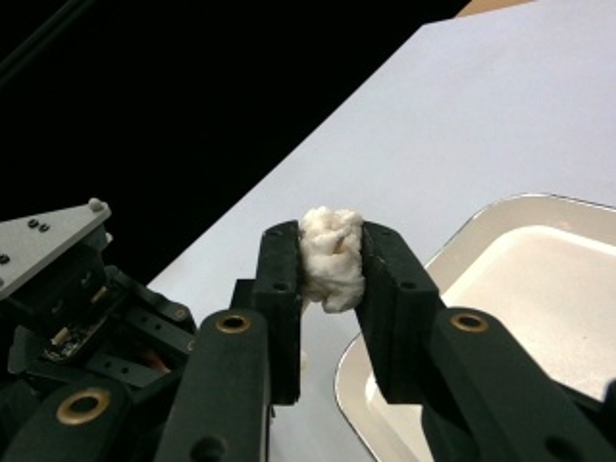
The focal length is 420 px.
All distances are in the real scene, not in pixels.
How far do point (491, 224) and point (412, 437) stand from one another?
0.12 metres

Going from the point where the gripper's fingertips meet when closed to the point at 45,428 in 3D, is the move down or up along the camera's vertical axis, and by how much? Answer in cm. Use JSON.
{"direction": "down", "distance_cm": 1.8}

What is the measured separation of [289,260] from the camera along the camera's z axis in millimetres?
89

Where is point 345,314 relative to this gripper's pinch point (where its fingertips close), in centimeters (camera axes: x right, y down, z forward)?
(2.0, 4.8, 15.9)

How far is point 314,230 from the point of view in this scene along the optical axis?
0.11 metres

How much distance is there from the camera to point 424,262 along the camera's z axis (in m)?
0.26

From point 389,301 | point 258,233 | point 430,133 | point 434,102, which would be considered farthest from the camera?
point 258,233

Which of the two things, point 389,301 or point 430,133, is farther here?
point 430,133

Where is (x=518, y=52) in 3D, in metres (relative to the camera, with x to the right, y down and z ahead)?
(0.182, -0.154, 0.366)

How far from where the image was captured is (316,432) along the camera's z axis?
0.22 m

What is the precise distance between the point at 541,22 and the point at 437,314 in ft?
1.34

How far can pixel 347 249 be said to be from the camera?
4.02 inches

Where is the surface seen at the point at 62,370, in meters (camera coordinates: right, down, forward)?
(-0.112, 0.063, 0.185)

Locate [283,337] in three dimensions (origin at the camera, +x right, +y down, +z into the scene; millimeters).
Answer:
(-4, 20, 77)

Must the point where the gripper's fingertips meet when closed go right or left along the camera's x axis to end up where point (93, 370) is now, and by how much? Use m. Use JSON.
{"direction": "left", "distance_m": 0.103}

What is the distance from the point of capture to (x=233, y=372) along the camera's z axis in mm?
58

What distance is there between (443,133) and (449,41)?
19.3cm

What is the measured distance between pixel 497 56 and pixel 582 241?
0.25m

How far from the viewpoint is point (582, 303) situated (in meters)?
0.18

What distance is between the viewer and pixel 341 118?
51.9 cm

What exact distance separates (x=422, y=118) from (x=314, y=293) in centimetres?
33.0

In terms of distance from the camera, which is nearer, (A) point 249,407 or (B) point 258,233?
(A) point 249,407

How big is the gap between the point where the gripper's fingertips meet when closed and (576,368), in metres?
0.12

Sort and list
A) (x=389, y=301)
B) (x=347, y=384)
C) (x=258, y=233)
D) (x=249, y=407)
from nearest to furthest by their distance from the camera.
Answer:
1. (x=249, y=407)
2. (x=389, y=301)
3. (x=347, y=384)
4. (x=258, y=233)

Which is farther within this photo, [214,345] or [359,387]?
[359,387]

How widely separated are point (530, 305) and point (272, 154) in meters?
0.89

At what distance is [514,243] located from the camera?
227 millimetres
